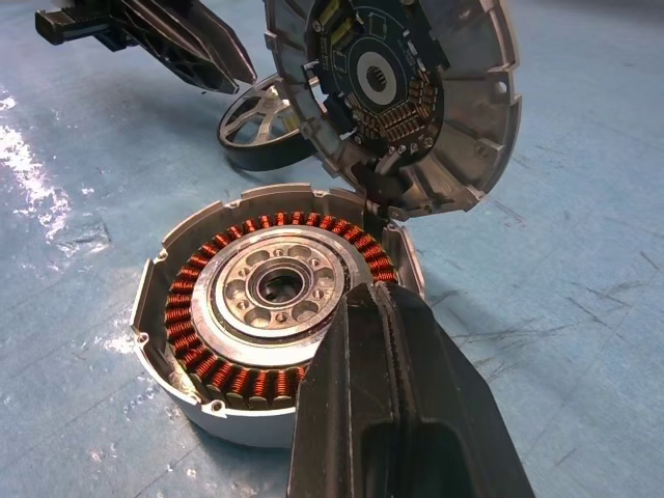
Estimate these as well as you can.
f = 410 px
Query: Pick the nearer of the spot at pixel (x=374, y=189) and the lid located at (x=405, y=92).
Result: The closer one is the lid located at (x=405, y=92).
Query: Pick the nearer of the spot at pixel (x=375, y=143) and the spot at pixel (x=427, y=17).
Result: The closer one is the spot at pixel (x=427, y=17).
Query: Pick the nearer of the spot at pixel (x=465, y=53) and the spot at pixel (x=28, y=168).
Result: The closer one is the spot at pixel (x=465, y=53).
Query: Pick the nearer of the spot at pixel (x=102, y=287) and the spot at pixel (x=208, y=46).
Result: The closer one is the spot at pixel (x=102, y=287).
Query: Measure the lid located at (x=405, y=92) to the spot at pixel (x=102, y=287), straight line. I need it in inches. A rough figure will do.
Result: Estimated: 6 inches.
